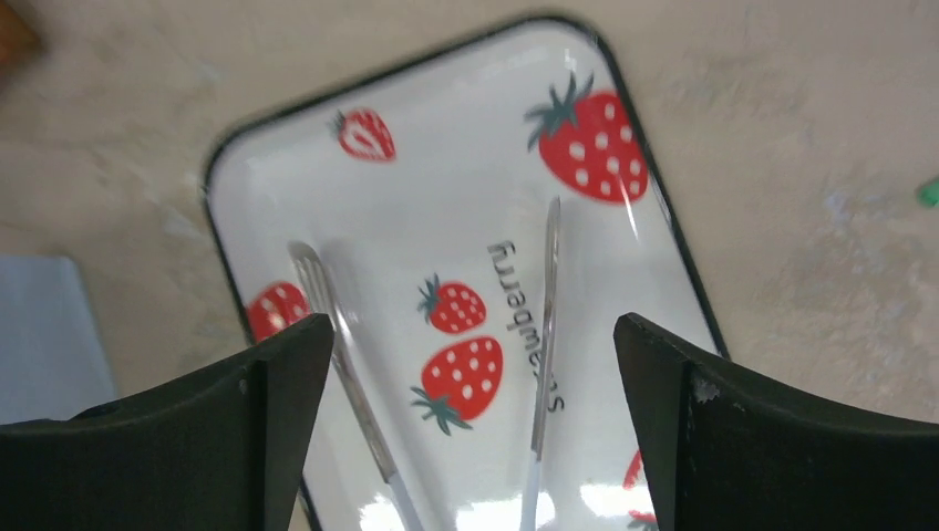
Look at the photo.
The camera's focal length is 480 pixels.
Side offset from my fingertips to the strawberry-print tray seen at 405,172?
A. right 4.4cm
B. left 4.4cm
B.

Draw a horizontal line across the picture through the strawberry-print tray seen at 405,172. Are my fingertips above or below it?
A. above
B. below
B.

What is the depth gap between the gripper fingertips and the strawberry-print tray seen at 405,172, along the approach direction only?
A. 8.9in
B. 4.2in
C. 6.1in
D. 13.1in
C.

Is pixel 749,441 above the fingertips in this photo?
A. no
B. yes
A.

